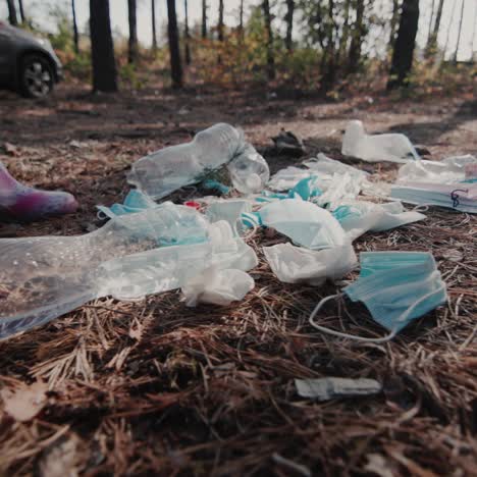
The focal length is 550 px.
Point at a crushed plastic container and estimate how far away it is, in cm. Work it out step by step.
Pixel: (201, 163)
Edge pixels: (128, 174), (261, 156)
Size in the image = √((261 − 128)² + (174 − 156)²) = 134 px
Actual size ≈ 27.9 cm
Depth = focal length × actual size / size in the image = 550 × 27.9 / 134 = 114.5 cm
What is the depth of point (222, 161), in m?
1.156
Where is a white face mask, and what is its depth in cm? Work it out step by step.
Pixel: (301, 223)
Edge pixels: (243, 214), (346, 237)
Size in the image = √((346 − 243)² + (237 − 214)²) = 106 px
Actual size ≈ 15.7 cm
Depth = focal length × actual size / size in the image = 550 × 15.7 / 106 = 81.5 cm
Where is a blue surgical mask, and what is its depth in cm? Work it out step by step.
Pixel: (393, 289)
Edge pixels: (310, 322), (439, 272)
Size in the image = √((439 − 310)² + (322 − 272)²) = 138 px
Actual size ≈ 16.7 cm
Depth = focal length × actual size / size in the image = 550 × 16.7 / 138 = 66.6 cm
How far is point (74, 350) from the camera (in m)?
0.629
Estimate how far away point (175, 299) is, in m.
0.701
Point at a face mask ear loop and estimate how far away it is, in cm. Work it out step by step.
Pixel: (340, 333)
Edge pixels: (312, 312), (388, 340)
Size in the image = √((388 − 312)² + (340 − 312)²) = 81 px
Actual size ≈ 9.3 cm
Depth = focal length × actual size / size in the image = 550 × 9.3 / 81 = 63.1 cm
